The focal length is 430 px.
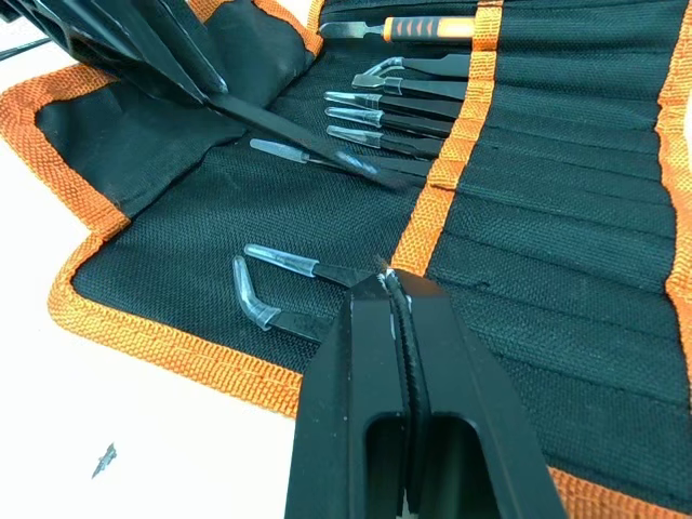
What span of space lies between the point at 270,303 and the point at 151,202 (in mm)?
57

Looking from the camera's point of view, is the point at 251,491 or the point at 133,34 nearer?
the point at 251,491

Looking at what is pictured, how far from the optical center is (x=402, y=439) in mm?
59

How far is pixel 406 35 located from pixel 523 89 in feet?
0.18

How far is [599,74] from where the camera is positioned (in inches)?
5.98

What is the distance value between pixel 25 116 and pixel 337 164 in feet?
0.30

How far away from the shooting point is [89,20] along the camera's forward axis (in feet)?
0.41

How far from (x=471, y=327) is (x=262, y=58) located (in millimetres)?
142

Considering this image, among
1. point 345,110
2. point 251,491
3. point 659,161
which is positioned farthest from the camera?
point 345,110

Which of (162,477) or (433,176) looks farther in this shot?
(433,176)

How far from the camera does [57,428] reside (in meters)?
0.09

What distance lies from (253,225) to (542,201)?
8.2cm

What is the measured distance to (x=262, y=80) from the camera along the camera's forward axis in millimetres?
173

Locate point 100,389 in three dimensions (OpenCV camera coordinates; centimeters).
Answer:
(-5.8, 3.1, 9.9)

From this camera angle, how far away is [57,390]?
0.325 feet

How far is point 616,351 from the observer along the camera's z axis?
92mm

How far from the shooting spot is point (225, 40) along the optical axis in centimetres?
17.1

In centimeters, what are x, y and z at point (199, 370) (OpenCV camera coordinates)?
(-3.4, 2.7, 9.8)

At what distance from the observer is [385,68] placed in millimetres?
182

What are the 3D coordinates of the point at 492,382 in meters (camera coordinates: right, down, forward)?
(0.023, 0.020, 0.065)

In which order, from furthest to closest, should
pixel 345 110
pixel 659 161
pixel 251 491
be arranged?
pixel 345 110
pixel 659 161
pixel 251 491

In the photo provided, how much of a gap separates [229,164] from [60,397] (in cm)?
8.4

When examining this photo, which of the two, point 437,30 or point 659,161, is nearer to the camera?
point 659,161
